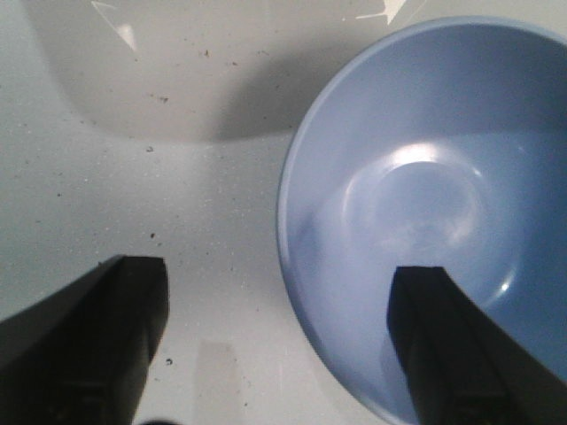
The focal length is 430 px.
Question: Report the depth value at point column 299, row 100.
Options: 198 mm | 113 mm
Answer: 198 mm

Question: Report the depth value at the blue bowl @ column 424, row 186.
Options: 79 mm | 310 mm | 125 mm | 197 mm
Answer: 197 mm

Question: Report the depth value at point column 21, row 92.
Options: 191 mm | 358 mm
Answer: 191 mm

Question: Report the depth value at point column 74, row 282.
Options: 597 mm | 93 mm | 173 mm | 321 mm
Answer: 93 mm

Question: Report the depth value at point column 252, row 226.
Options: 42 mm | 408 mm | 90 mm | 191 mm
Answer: 191 mm

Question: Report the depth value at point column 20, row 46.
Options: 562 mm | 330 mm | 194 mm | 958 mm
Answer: 194 mm

